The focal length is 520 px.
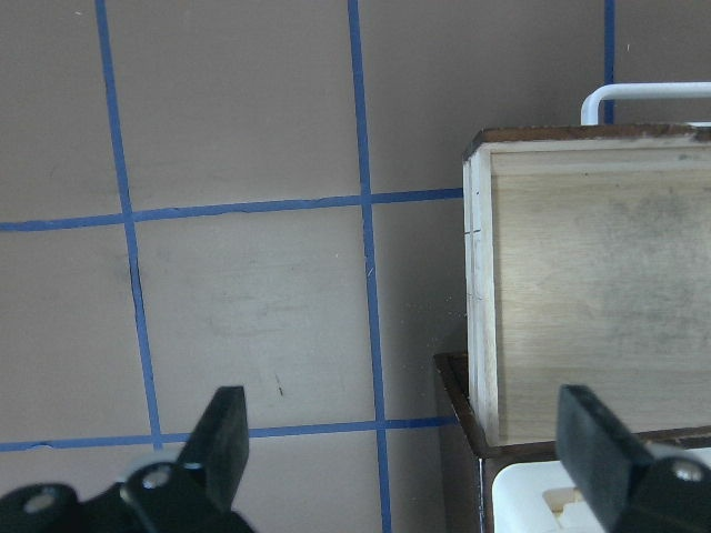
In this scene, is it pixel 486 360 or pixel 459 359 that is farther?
pixel 459 359

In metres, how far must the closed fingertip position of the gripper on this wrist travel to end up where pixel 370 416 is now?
0.405

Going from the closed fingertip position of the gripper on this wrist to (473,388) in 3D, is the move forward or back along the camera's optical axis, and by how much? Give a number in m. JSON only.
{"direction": "forward", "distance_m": 0.238}

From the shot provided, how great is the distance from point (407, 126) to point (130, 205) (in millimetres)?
286

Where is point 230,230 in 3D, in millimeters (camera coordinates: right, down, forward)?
(-134, -35, 521)

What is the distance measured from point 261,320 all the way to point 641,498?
0.471m

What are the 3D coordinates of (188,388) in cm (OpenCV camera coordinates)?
(-18.4, 12.9, 54.4)

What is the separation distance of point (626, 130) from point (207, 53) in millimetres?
378

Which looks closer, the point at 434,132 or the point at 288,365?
the point at 434,132

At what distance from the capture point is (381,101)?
50.3 cm

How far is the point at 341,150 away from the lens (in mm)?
510

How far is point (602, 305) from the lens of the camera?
0.404 m

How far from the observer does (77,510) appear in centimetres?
9.6

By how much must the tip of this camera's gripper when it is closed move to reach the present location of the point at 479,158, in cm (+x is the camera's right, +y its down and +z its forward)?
(6.7, -11.2, 19.5)

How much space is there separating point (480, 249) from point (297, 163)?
22.7 cm

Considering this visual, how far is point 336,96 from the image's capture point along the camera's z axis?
50.3cm

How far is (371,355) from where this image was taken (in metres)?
0.537

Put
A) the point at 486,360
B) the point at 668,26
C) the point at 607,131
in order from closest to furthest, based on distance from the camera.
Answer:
the point at 607,131 < the point at 486,360 < the point at 668,26

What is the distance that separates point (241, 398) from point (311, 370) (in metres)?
0.406

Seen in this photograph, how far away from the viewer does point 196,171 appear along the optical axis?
514 mm

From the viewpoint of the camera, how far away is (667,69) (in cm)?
49.6

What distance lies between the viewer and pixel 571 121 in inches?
19.82

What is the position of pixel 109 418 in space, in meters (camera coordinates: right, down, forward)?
(-0.270, 0.162, 0.549)

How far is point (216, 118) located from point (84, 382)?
30.7 centimetres

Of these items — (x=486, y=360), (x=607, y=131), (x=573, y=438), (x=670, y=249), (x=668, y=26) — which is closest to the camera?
(x=573, y=438)

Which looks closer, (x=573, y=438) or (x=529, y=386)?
(x=573, y=438)

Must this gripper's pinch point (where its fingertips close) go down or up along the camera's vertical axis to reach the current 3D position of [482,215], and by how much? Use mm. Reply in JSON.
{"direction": "up", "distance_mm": 73}
